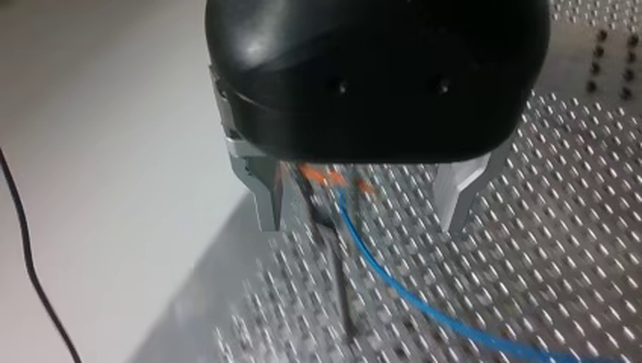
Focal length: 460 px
Checking: how far is point [520, 130] from my camera right now (centimeters)? Roughly is fine. The camera is 43 centimetres from point [520, 130].
Checking: how far is point [246, 201] from my camera right now (centimeters)? Roughly is fine. The camera is 41 centimetres from point [246, 201].
Checking: how far is point [501, 257] from my camera right now (centimeters)? Roughly is fine. The camera is 35 centimetres from point [501, 257].
Checking: how far is point [623, 347] from my camera right now (centimeters)? Roughly is fine. The camera is 30 centimetres from point [623, 347].
